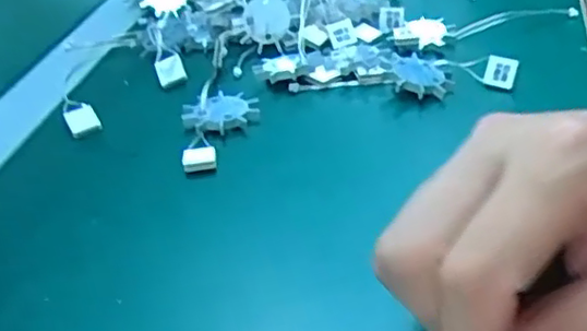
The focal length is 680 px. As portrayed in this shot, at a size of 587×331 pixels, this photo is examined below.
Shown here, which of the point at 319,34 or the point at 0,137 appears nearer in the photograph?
the point at 0,137

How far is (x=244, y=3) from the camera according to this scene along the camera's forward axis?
420mm

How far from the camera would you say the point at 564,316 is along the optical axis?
0.20 m

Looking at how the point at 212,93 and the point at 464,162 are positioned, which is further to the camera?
the point at 212,93

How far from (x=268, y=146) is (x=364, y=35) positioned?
116 millimetres

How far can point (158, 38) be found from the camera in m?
0.42

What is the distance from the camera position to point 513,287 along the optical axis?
6.96 inches

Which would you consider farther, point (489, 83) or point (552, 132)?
point (489, 83)

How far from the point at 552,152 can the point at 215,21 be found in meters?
0.28

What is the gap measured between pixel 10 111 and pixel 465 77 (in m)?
0.26

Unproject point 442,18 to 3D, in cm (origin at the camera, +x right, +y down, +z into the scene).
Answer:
(9.2, -9.1, 42.4)

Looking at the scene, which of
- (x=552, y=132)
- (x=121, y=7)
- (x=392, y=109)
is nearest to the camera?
(x=552, y=132)

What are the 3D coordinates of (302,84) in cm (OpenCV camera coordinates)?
(0.5, -4.5, 38.3)

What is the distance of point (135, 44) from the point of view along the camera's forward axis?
0.44m

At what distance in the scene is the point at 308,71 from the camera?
1.254 ft

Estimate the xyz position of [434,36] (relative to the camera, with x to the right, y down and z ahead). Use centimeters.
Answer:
(8.4, -7.7, 40.8)

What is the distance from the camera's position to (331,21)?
16.59 inches

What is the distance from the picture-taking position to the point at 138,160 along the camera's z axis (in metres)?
0.34

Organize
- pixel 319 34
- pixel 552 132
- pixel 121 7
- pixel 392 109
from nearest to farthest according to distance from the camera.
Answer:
pixel 552 132 → pixel 392 109 → pixel 319 34 → pixel 121 7

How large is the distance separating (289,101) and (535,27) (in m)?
0.16

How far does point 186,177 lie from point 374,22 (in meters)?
0.17

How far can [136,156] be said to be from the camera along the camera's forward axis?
345 millimetres

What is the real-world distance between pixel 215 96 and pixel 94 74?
0.297 feet
